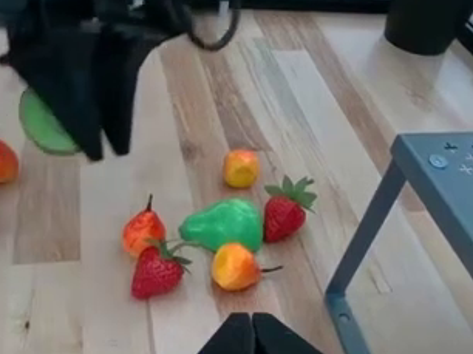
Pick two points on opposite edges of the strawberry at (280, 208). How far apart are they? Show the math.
Physical size ≈ 2.8 cm
Endpoints: (264, 207), (303, 210)
Size in pixels = sqrt((303 - 264)^2 + (210 - 207)^2) = 39 px
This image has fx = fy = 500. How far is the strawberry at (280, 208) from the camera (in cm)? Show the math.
Depth = focal length * physical size / size in pixels = 500 * 2.8 / 39 = 35.9 cm
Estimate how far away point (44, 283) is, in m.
0.334
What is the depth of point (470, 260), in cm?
20.9
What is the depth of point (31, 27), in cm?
26.8
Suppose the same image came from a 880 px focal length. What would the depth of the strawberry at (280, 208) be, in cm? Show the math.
Depth = focal length * physical size / size in pixels = 880 * 2.8 / 39 = 63.2 cm
